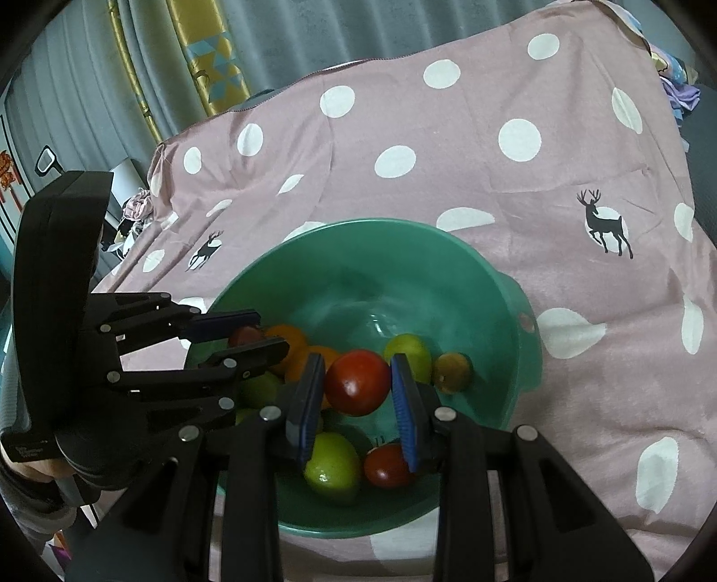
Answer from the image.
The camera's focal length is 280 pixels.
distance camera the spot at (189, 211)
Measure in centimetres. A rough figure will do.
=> Depth: 56 centimetres.
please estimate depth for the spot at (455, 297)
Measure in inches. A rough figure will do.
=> Looks like 7 inches.
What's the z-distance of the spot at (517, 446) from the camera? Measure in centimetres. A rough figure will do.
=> I'd say 6 centimetres.
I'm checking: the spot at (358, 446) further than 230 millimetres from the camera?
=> No
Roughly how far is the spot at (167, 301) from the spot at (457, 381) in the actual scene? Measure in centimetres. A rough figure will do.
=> About 20 centimetres.
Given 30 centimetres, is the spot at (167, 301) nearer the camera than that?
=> Yes
